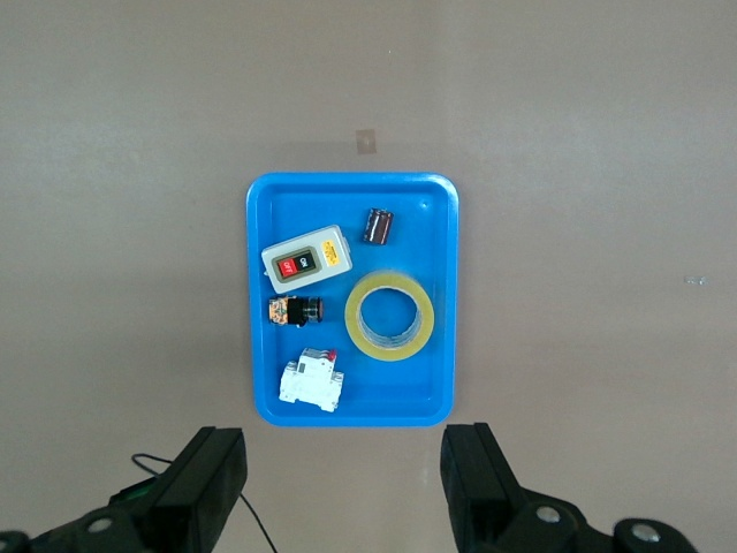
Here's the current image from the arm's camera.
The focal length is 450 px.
width of the tape = 11 cm
the blue tray - width = 26 cm
the tape depth value = 57 cm
range to the blue tray = 62 cm
estimated 3D distance, the tape located at (385, 348) to the blue tray located at (408, 392) = 10 cm
